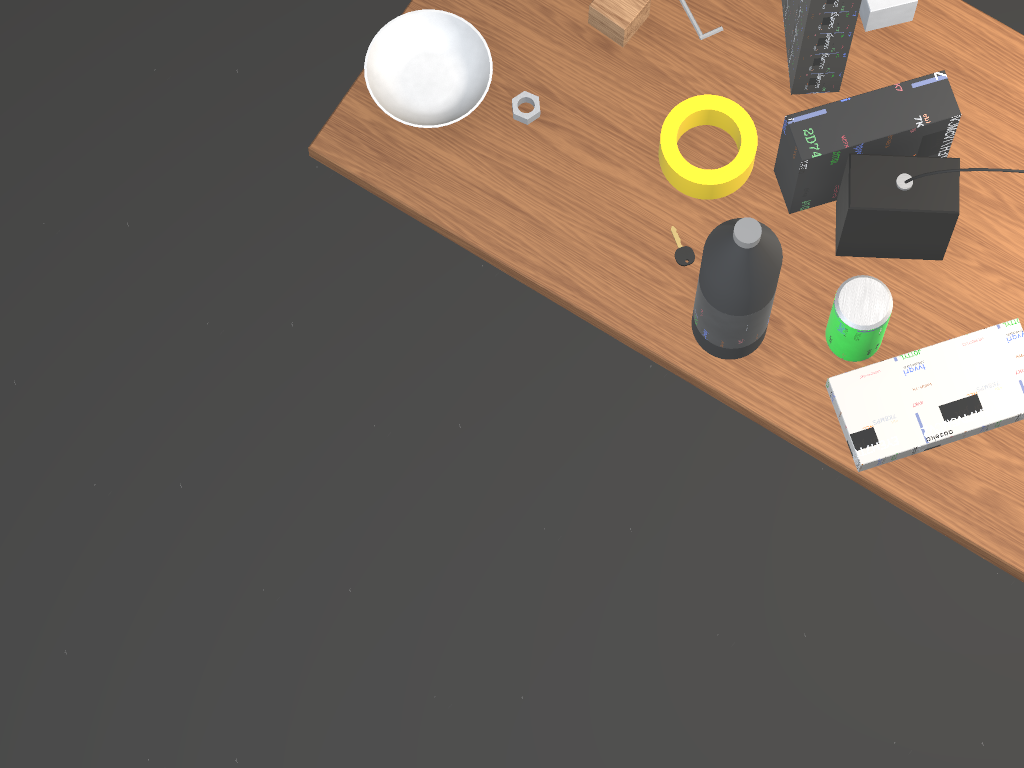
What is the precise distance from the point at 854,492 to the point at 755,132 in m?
0.757

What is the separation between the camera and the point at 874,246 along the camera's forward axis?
3.941 m

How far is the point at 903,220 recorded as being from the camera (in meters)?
3.856

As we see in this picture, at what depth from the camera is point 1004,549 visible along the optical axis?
387.0 centimetres

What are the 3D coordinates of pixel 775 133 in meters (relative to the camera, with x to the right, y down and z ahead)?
(0.313, -0.297, 4.026)

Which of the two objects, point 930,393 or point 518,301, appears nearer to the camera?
point 930,393

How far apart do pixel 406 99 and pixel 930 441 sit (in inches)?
29.24

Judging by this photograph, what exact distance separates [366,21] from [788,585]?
3.276ft

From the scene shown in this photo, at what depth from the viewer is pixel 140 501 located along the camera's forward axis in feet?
14.951

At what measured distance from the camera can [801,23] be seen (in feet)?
12.751

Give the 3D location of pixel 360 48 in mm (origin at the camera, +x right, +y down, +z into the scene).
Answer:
(-213, -471, 4761)

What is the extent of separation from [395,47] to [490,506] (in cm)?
77.1

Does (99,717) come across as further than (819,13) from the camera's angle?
Yes

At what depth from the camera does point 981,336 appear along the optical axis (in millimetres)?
3918

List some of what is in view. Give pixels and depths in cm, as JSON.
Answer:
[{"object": "bottle", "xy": [736, 288], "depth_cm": 371.4}, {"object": "box", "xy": [931, 395], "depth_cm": 389.6}]

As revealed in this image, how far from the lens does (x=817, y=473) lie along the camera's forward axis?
4.572 m

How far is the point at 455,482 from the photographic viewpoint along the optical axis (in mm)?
4567
